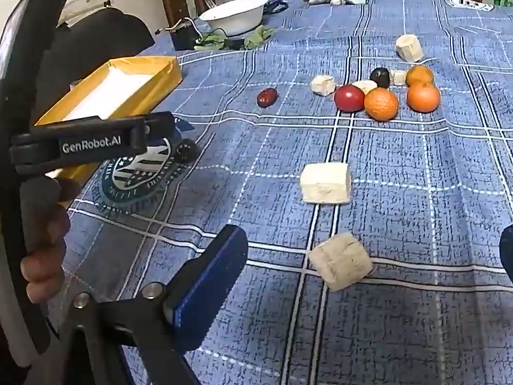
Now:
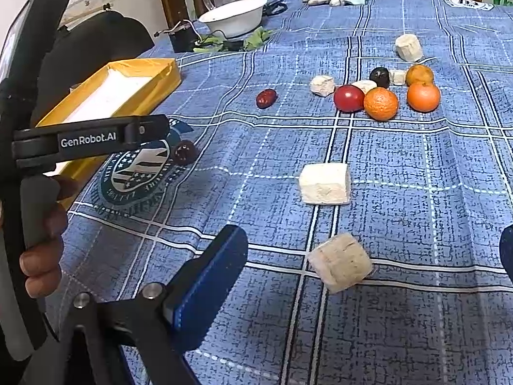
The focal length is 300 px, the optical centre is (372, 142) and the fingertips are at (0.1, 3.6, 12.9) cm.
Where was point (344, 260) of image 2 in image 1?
[344, 258]
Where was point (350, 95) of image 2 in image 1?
[350, 95]
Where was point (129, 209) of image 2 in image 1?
[131, 207]
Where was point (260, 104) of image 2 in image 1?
[260, 103]
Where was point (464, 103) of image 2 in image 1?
[463, 103]
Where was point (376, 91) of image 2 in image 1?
[377, 91]
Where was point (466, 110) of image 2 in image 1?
[465, 111]
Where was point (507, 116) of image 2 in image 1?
[506, 117]
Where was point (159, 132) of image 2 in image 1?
[163, 130]
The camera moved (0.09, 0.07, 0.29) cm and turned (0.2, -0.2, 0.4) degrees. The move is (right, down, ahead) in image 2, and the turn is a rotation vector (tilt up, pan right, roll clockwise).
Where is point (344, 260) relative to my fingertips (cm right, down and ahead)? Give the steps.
Match in image 1: (344, 258)
Lens distortion: small
With the camera's turn undone = (344, 258) rotated by (-0.2, 0.2, -0.4) degrees = (346, 259)
Disparity in x = 346 − 344 = 2 px, too small to triangulate
Estimated depth ≈ 15.6 cm
Right of the camera ≈ -1.6 cm
Down from the camera ≈ 6.5 cm
Offset = (right, down, depth) − fingertips = (-1.6, 6.5, 15.6) − (0.1, 3.6, 12.9) = (-1.7, 2.9, 2.7) cm
Between the fingers? no
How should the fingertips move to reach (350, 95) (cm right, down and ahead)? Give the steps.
Match in image 1: (350, 95)
Lens distortion: small
With the camera's turn undone = (350, 95) rotated by (-0.2, 0.2, -0.4) degrees = (351, 96)
Disparity in x = 351 − 350 = 1 px, too small to triangulate
Estimated depth ≈ 30.1 cm
Right of the camera = (x − centre x) × depth ÷ focal length = (350 − 372) × 30.1 ÷ 300 = -2.2 cm
Down from the camera = (y − centre y) × depth ÷ focal length = (95 − 142) × 30.1 ÷ 300 = -4.7 cm
Offset = (right, down, depth) − fingertips = (-2.2, -4.7, 30.1) − (0.1, 3.6, 12.9) = (-2.3, -8.3, 17.2) cm
Between the fingers? no
